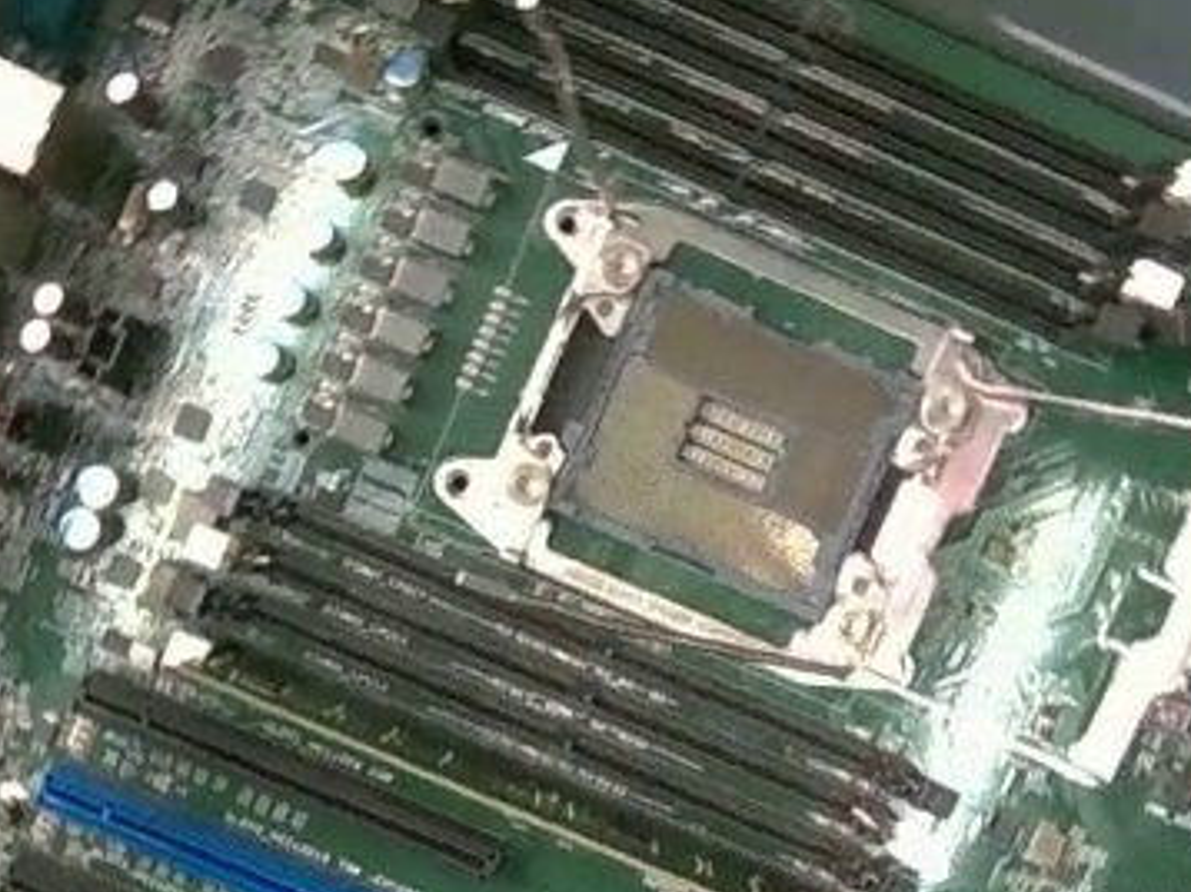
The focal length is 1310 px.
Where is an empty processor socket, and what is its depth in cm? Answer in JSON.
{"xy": [733, 444], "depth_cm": 26.1}
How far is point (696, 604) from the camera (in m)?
0.26
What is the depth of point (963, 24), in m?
0.25
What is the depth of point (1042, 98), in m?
0.26
